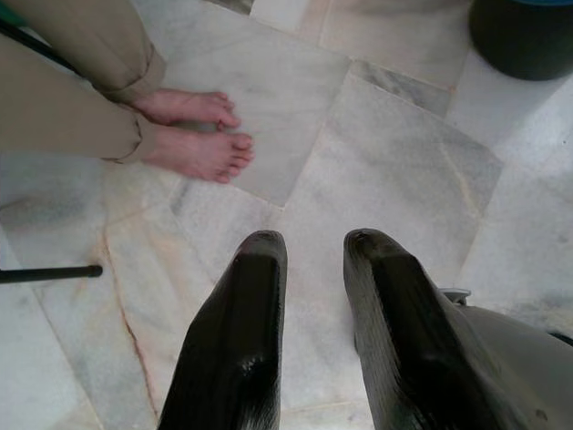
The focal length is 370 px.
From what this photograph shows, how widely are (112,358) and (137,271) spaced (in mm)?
168

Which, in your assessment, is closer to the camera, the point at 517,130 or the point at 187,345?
the point at 187,345

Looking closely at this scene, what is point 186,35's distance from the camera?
77.7cm

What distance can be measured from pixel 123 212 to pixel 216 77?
12.91 inches

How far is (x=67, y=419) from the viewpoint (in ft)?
2.330

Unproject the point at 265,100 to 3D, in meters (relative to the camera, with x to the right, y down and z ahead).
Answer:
(-0.041, -0.224, 0.736)

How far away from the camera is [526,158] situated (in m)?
0.668

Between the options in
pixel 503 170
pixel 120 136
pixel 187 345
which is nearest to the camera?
pixel 187 345

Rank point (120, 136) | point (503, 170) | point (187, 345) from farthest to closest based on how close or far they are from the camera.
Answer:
1. point (503, 170)
2. point (120, 136)
3. point (187, 345)

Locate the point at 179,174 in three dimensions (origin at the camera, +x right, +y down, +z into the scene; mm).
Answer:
(-209, -79, 739)

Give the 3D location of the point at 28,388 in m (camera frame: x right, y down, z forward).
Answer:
(-0.502, 0.338, 0.731)

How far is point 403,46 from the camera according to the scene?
71.7cm

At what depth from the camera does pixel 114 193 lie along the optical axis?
29.71 inches

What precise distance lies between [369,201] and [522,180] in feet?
0.894

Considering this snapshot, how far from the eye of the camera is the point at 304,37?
2.438ft

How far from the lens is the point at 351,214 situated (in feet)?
2.253

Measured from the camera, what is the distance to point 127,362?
0.705 meters

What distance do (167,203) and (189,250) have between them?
0.104 meters

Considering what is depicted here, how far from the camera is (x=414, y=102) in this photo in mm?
701

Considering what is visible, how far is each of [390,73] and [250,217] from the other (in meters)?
0.383

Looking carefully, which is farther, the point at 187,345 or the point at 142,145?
the point at 142,145

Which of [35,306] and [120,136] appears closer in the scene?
[120,136]

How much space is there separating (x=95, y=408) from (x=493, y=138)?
0.892 m
